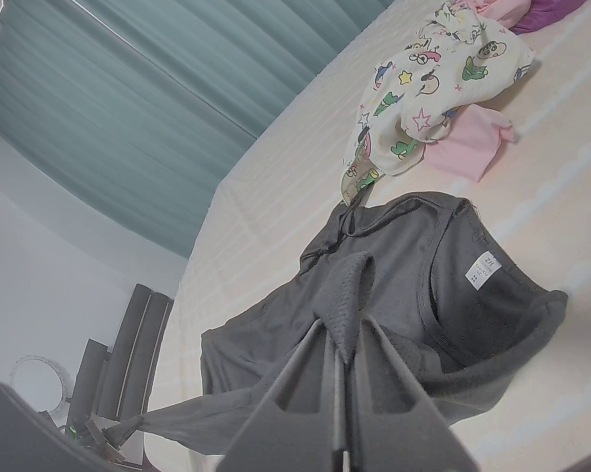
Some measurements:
> How far into the scene is the spot at pixel (442, 100), counting from the camera?
1) 20.9 centimetres 2) 83.0 centimetres 3) 41.7 centimetres
1) 20.9 centimetres
> Estimate the camera's range to the spot at pixel (138, 317).
1) 102.8 centimetres 2) 207.4 centimetres 3) 51.0 centimetres 4) 25.3 centimetres
2) 207.4 centimetres
> Let me know whether the spot at pixel (161, 165) is farther from the camera than 100 centimetres.
1) Yes 2) No
1) Yes
> How far away from the viewer does the spot at pixel (191, 106) sit?
1) 83.5 centimetres 2) 46.5 centimetres 3) 150.0 centimetres
3) 150.0 centimetres
> Which one is closer to the lens, the spot at pixel (186, 283) or the spot at pixel (440, 42), in this image?
1) the spot at pixel (440, 42) 2) the spot at pixel (186, 283)
1) the spot at pixel (440, 42)
> Along the viewing direction, how far away is the spot at pixel (521, 72)?
1) 11.4 centimetres 2) 17.5 centimetres
2) 17.5 centimetres
> What's the as-the-crow-flies distance from the spot at pixel (186, 283) to the spot at pixel (138, 317)?
1) 150.1 centimetres 2) 32.6 centimetres 3) 69.9 centimetres
1) 150.1 centimetres
